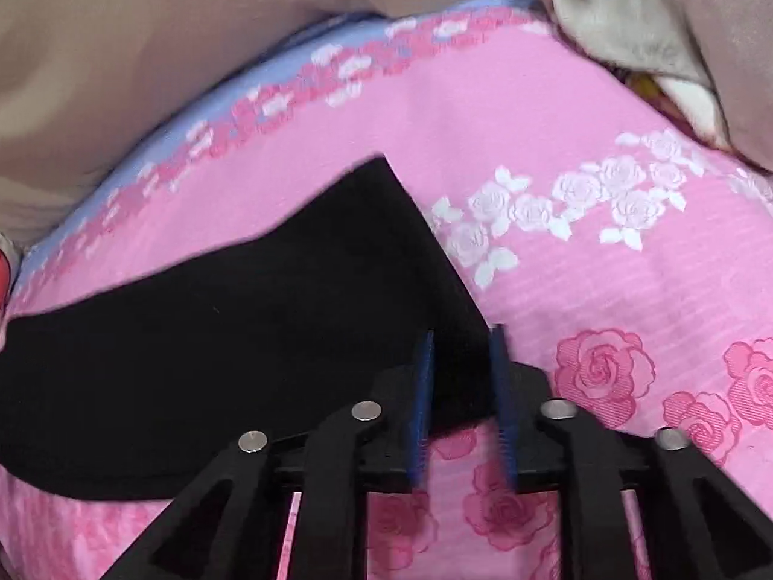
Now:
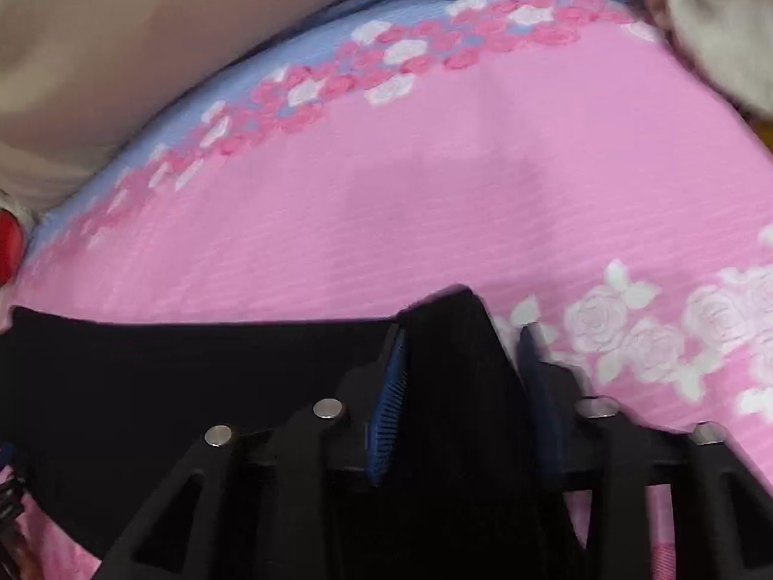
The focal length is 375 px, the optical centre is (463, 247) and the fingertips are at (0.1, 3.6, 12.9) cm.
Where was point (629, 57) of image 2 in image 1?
[526, 47]
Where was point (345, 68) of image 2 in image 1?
[307, 83]
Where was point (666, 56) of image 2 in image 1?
[556, 43]
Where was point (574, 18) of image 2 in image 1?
[484, 25]
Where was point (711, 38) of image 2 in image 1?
[586, 20]
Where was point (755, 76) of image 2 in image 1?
[623, 41]
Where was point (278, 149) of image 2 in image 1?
[257, 148]
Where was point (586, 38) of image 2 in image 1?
[492, 39]
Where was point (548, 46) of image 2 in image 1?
[463, 48]
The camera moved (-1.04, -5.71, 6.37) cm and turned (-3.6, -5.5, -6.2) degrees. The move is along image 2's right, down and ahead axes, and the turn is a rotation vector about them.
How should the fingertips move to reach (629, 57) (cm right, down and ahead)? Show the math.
Match in image 1: (526, 47)
Lens distortion: too large to triangulate
Depth ≈ 20.9 cm
Right of the camera ≈ 11.1 cm
Down from the camera ≈ -12.7 cm
Offset = (right, down, depth) - fingertips = (11.1, -12.7, 20.9) - (0.1, 3.6, 12.9) = (11.0, -16.3, 8.0) cm
Would the fingertips close on that exact spot? no
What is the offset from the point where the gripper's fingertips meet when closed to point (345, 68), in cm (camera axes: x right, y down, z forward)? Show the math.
Match in image 1: (307, 83)
Lens distortion: too large to triangulate
Depth ≈ 27.7 cm
Right of the camera ≈ -9.9 cm
Down from the camera ≈ -15.0 cm
Offset = (right, down, depth) - fingertips = (-9.9, -15.0, 27.7) - (0.1, 3.6, 12.9) = (-10.0, -18.6, 14.8) cm
Would the fingertips close on that exact spot? no
